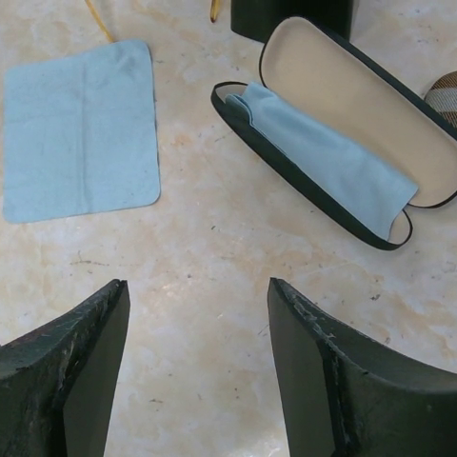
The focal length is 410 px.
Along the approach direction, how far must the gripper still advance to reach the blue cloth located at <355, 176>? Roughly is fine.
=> 12 centimeters.
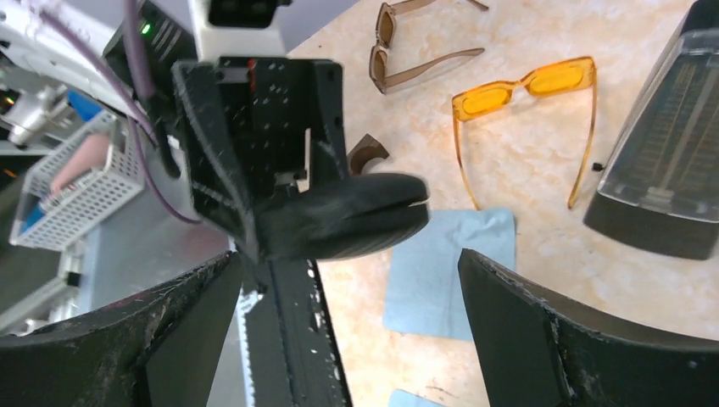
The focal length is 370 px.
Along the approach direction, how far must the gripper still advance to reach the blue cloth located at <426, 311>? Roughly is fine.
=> 8 centimeters.
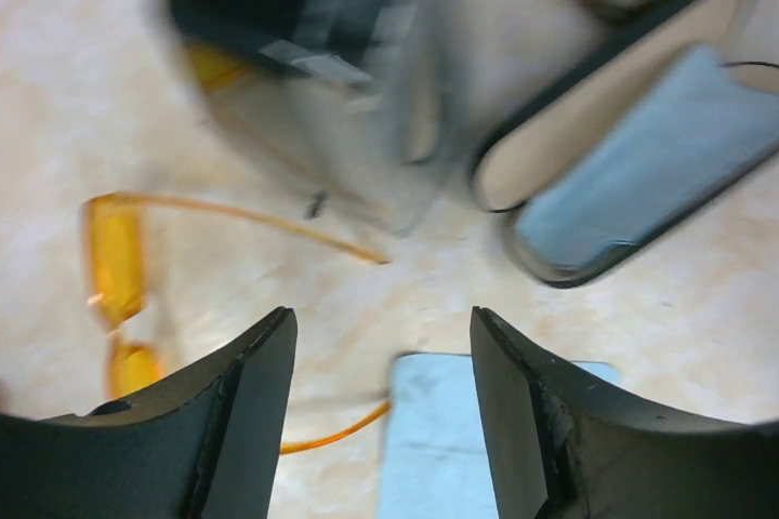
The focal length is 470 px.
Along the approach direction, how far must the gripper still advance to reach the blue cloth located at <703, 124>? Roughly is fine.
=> 12 centimeters.
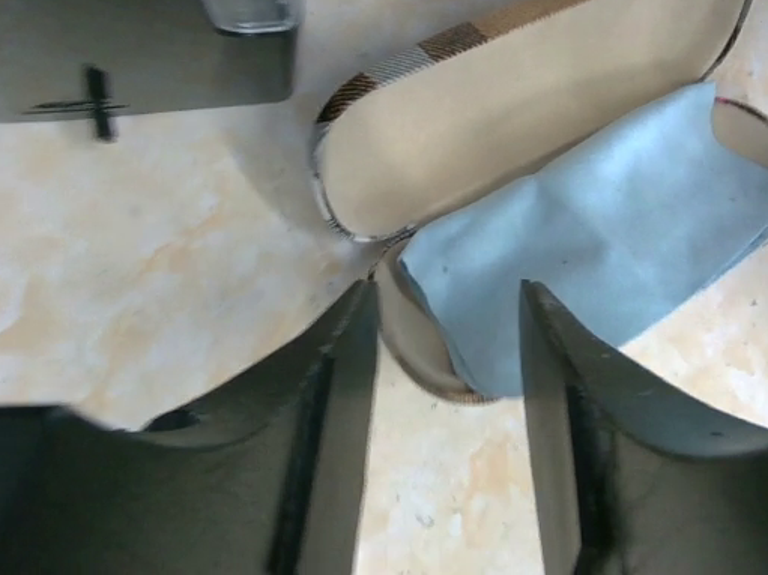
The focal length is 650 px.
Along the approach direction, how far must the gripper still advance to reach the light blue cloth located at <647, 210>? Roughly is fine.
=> 5 centimeters.
